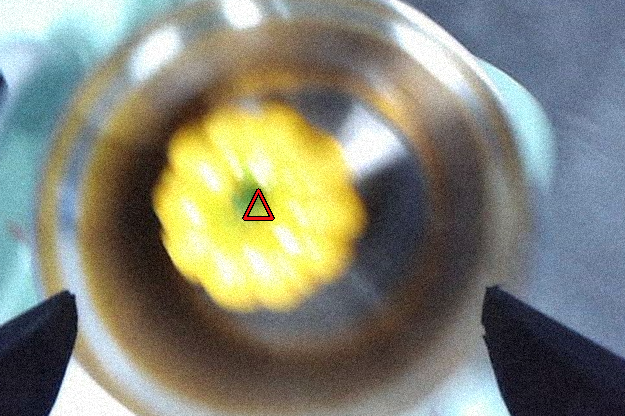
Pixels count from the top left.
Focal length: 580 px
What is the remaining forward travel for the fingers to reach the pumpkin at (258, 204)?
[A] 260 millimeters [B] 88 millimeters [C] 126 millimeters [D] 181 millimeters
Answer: [B] 88 millimeters
